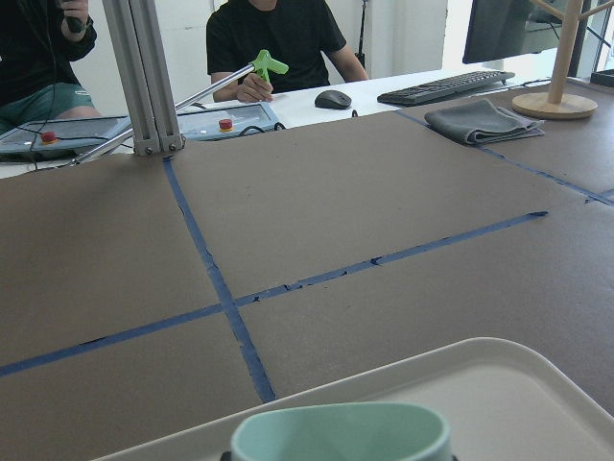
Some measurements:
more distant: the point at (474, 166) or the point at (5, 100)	the point at (5, 100)
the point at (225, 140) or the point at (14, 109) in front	the point at (225, 140)
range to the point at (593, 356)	0.280 metres
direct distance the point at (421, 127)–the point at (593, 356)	0.493 metres
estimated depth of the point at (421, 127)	0.707 metres
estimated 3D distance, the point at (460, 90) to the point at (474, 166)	0.814 metres
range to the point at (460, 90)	1.269 metres
